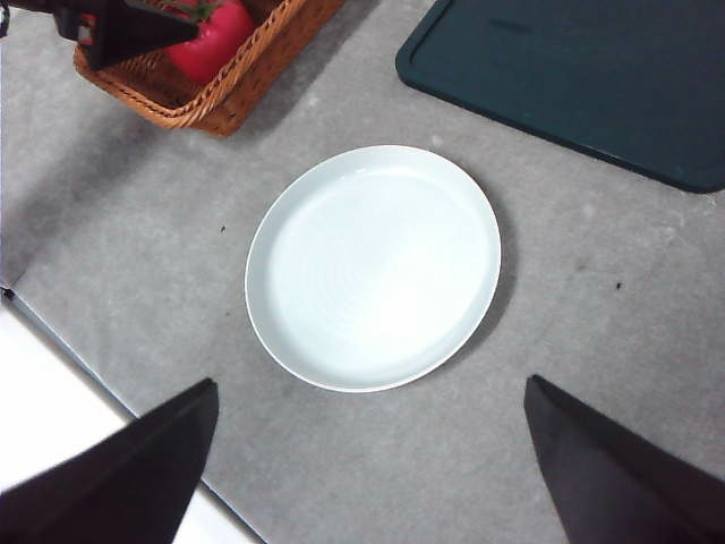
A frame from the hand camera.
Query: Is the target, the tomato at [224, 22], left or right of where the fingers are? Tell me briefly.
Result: Left.
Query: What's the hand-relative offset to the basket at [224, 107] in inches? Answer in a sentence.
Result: 4.9 in to the left, 1.7 in up and 13.8 in forward to get there.
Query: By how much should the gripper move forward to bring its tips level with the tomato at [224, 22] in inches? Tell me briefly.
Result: Approx. 15.2 in.
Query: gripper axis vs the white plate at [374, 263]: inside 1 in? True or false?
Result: False.
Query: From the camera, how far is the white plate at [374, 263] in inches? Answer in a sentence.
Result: I'd estimate 14.6 in.
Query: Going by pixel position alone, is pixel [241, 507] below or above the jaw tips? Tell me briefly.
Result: In the image, pixel [241, 507] is below the jaw tips.
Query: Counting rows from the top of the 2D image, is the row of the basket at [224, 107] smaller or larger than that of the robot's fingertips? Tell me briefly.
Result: The row number is smaller for the basket at [224, 107].
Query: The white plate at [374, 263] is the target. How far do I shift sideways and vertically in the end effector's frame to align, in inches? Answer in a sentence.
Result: The sideways and vertical offset from the gripper's axis to the white plate at [374, 263] is 0.1 in to the right and 2.3 in down.
